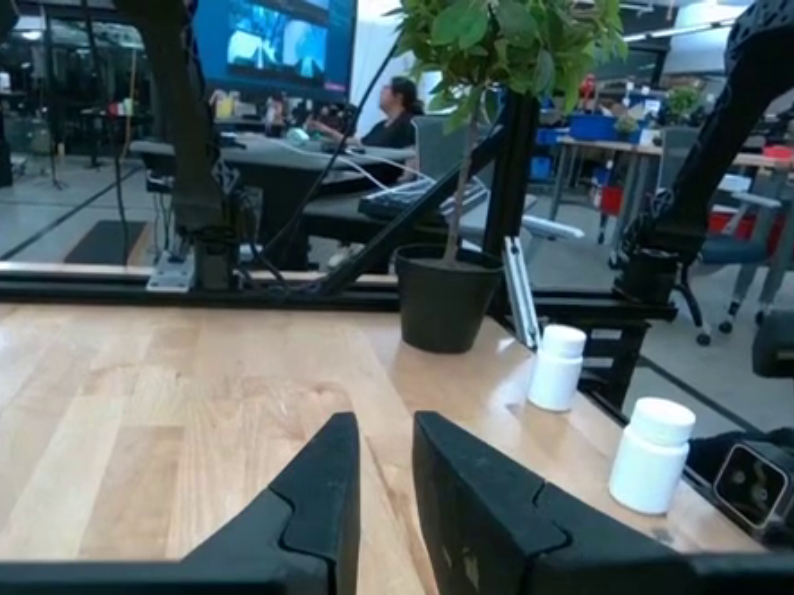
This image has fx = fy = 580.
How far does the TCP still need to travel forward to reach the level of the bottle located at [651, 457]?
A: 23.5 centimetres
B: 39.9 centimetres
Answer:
A
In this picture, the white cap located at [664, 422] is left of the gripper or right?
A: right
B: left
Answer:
A
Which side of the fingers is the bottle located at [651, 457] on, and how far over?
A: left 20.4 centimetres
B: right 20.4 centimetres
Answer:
B
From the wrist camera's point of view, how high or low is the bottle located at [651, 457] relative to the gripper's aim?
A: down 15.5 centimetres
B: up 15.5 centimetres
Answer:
A
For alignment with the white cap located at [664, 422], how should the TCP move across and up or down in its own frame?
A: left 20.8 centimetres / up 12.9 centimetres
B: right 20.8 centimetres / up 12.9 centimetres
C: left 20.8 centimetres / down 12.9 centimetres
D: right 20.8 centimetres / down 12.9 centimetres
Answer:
D
